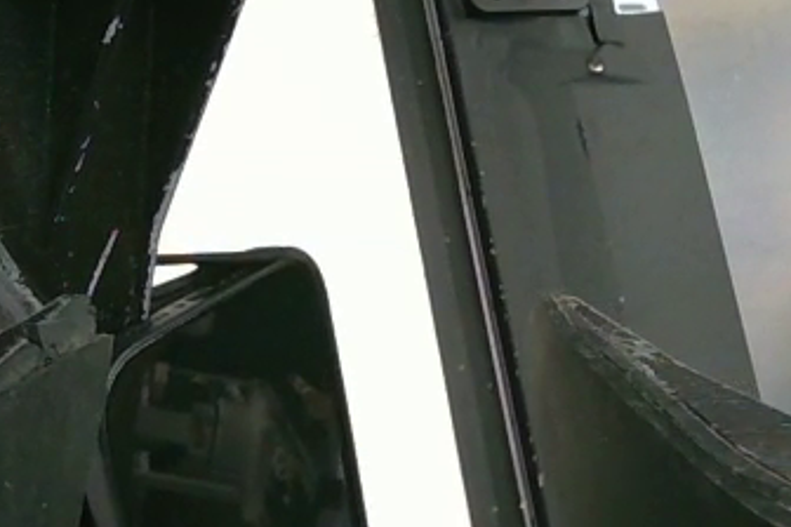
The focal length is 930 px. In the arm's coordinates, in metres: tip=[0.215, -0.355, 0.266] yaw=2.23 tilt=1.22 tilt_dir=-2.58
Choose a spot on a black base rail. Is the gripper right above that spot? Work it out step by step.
Black base rail: at (509, 219)
Where the gripper would land: (170, 436)
Error right in the picture ≈ 0.154 m
Error up in the picture ≈ 0.106 m
Picture right, in the arm's axes = (cos(yaw), sin(yaw)) = (cos(2.23), sin(2.23)) = (-0.612, 0.790)
Picture up, in the arm's axes = (-sin(yaw), cos(yaw)) = (-0.790, -0.612)
Move = error right × picture right + error up × picture up = 0.154 × (-0.612, 0.790) + 0.106 × (-0.790, -0.612) = (-0.178, 0.057) m
Goal = tip + move = (0.215, -0.355) + (-0.178, 0.057) = (0.037, -0.298) m
Distance to move = √((-0.178)² + 0.057²) = 0.187 m
Lined up (within 0.02 m)? 0.187 ≥ 0.02, so no
